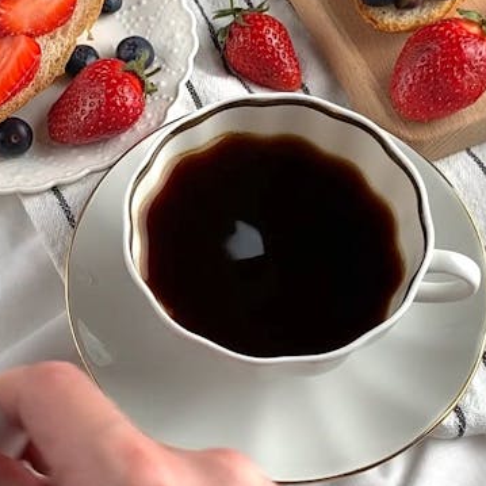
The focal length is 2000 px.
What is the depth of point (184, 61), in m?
0.778
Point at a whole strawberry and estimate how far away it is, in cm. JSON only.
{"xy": [446, 67], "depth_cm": 75.8}
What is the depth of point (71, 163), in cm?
74.8
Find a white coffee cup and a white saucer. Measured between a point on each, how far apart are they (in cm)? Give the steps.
White coffee cup: at (335, 142), depth ≈ 68.9 cm
White saucer: at (278, 397), depth ≈ 67.6 cm
Offset in the image plane ≈ 8.8 cm
Depth offset = 68.9 − 67.6 = 1.3 cm
Straight-line distance = √(offset in the image plane² + depth offset²) = √(8.8² + 1.3²) = 8.9 cm
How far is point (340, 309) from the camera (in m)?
0.669
